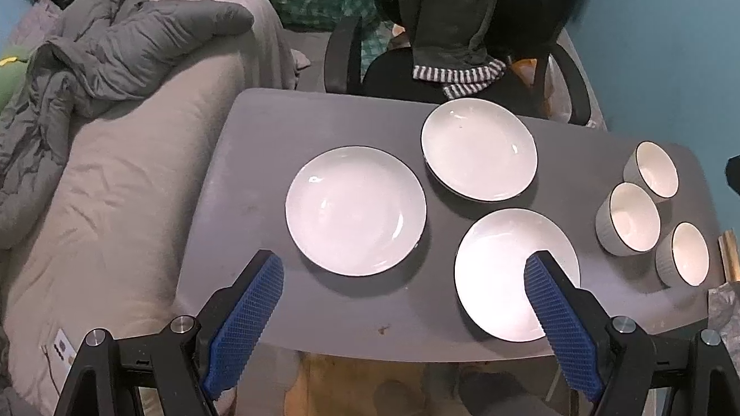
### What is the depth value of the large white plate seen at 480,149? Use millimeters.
~465 millimeters

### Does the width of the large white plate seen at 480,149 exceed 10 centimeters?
Yes

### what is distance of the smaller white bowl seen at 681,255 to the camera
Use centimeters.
~38.9 centimeters

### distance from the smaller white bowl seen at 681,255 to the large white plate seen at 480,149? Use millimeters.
~377 millimeters

